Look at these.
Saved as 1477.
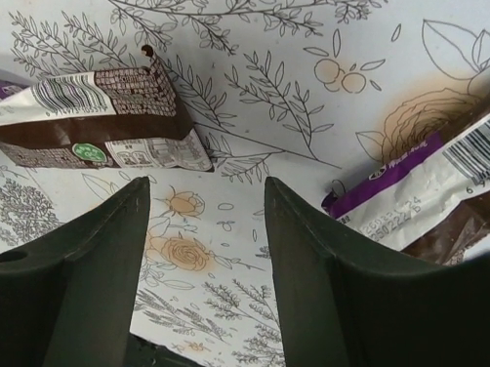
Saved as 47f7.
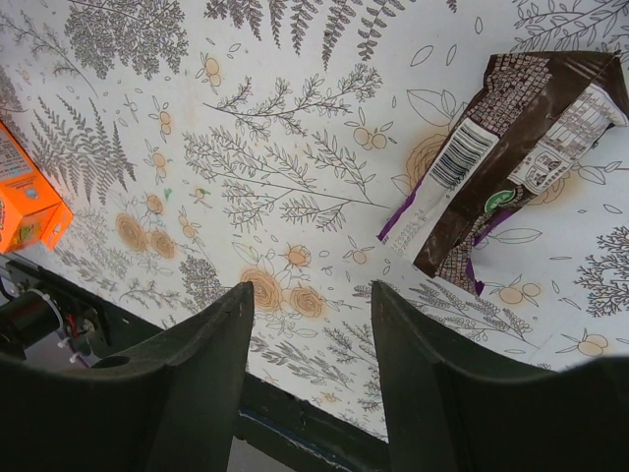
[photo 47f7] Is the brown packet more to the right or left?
right
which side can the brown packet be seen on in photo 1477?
left
